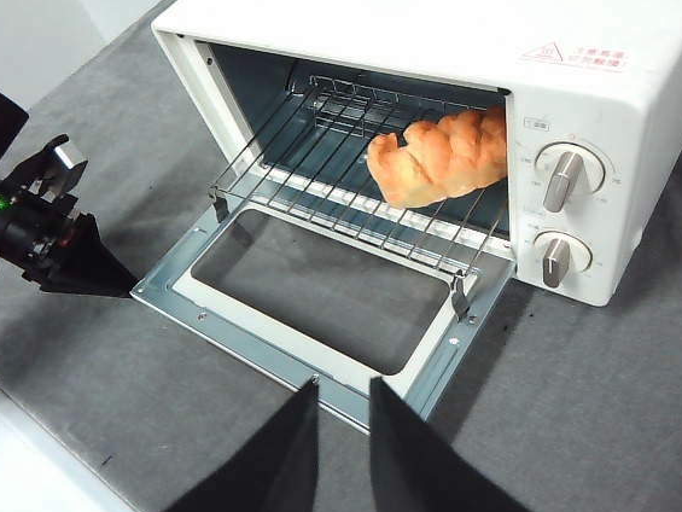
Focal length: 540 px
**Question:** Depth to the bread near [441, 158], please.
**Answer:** Estimated at 15.1 inches.

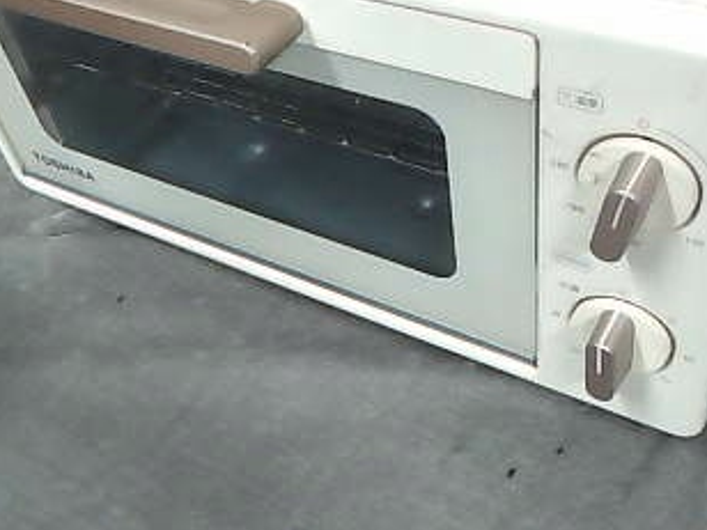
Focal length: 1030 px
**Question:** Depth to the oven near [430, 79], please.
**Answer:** Estimated at 13.2 inches.

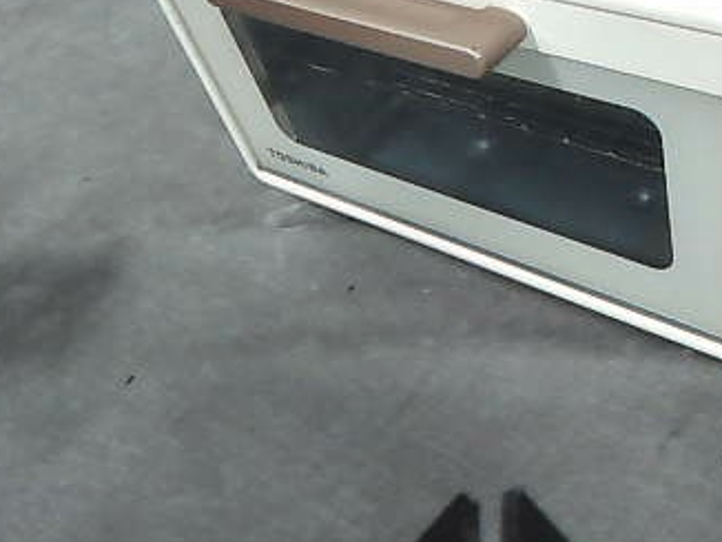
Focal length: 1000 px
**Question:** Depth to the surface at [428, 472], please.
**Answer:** Estimated at 17.7 inches.

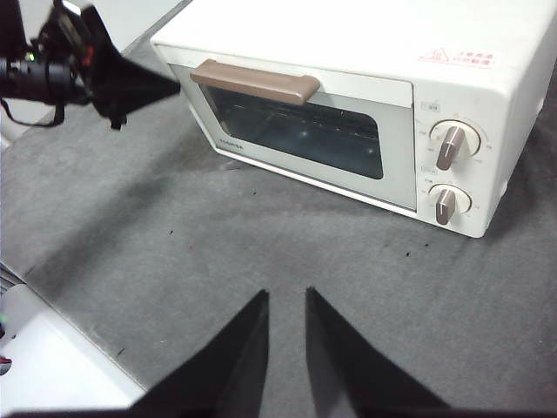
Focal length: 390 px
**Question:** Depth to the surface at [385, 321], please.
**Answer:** Estimated at 15.1 inches.

